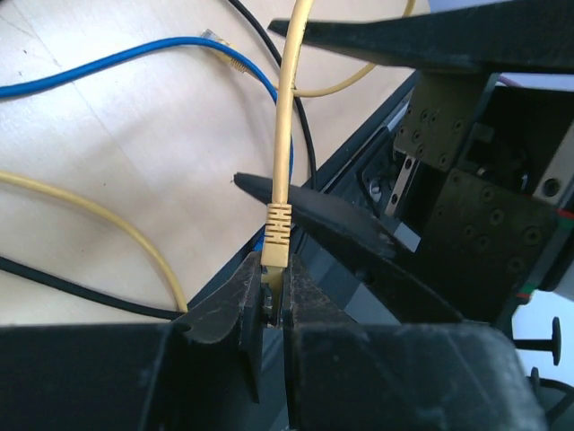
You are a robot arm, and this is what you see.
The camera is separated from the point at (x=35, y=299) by 21.0 cm.
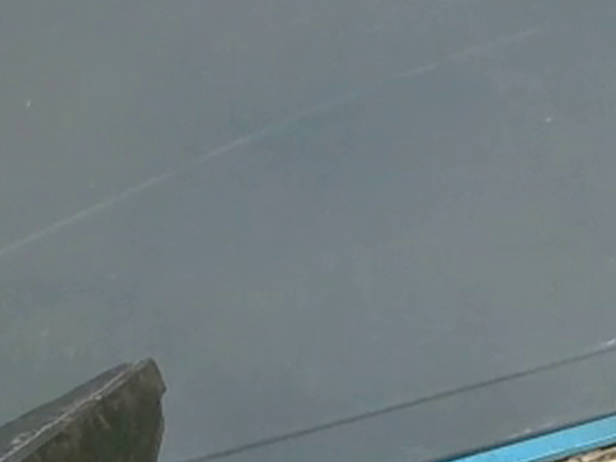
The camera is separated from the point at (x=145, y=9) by 28.5 cm.
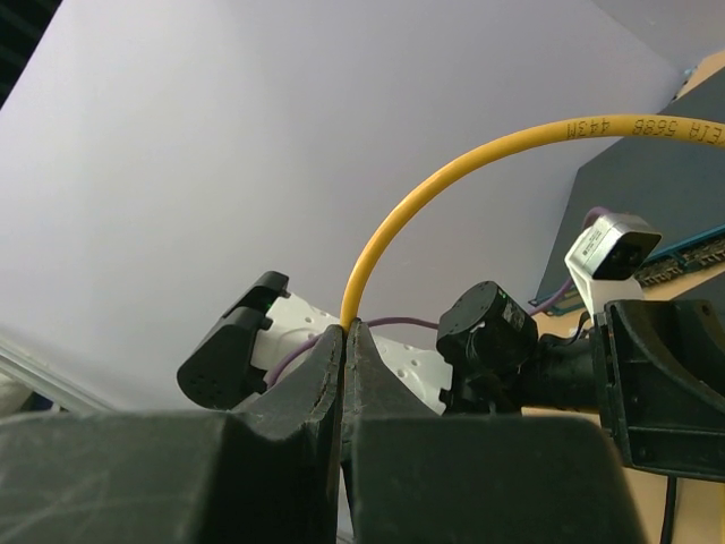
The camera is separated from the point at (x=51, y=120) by 72.7 cm.
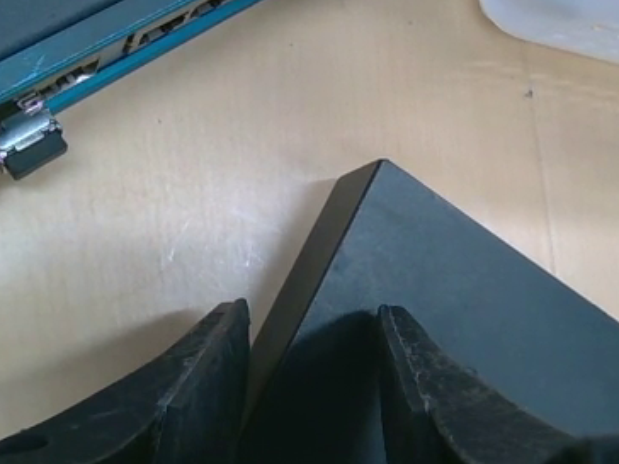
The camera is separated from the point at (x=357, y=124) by 18.1 cm.
